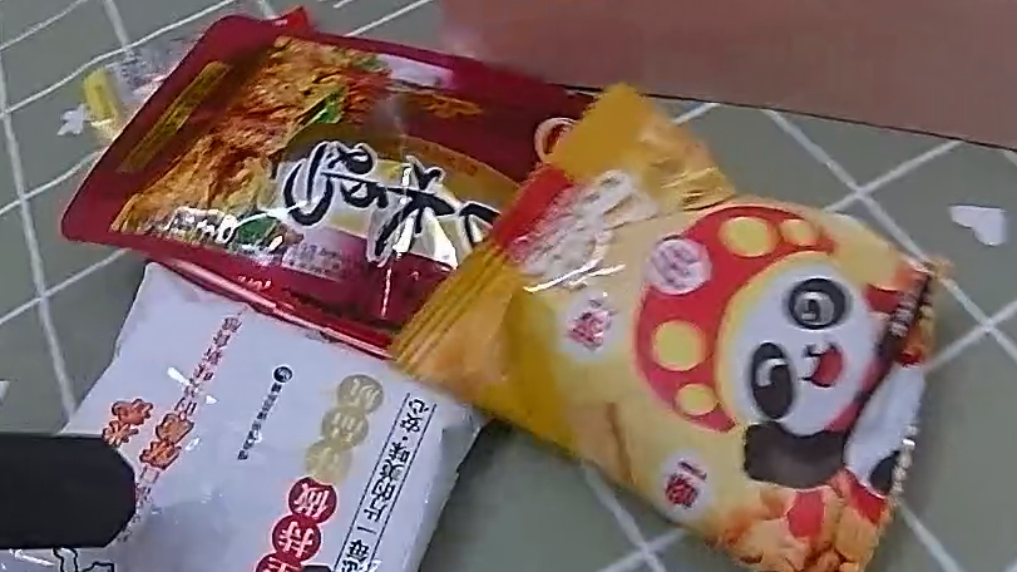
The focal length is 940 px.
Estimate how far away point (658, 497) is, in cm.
17.2
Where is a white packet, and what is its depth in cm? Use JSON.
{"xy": [282, 450], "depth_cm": 18.0}
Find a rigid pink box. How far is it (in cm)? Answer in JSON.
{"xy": [972, 31], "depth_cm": 20.4}
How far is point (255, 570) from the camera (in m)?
0.168
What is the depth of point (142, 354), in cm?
19.4
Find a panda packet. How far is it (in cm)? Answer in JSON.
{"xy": [735, 354], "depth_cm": 17.1}
